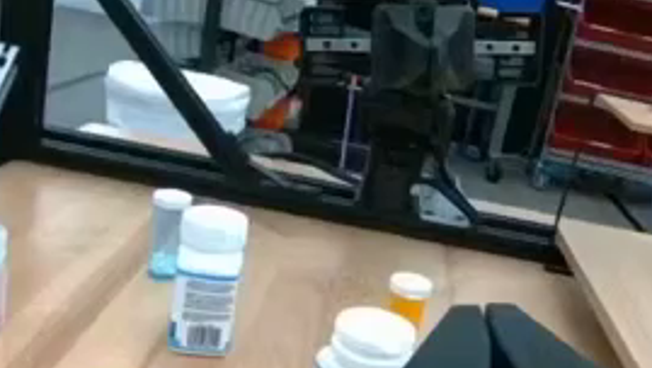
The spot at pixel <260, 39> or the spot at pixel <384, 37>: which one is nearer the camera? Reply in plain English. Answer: Depth-wise, of the spot at pixel <260, 39> and the spot at pixel <384, 37>, the nearer is the spot at pixel <384, 37>.
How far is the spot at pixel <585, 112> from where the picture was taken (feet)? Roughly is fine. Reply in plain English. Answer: The camera sees the spot at pixel <585, 112> at a depth of 15 ft.
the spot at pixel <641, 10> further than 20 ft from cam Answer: No
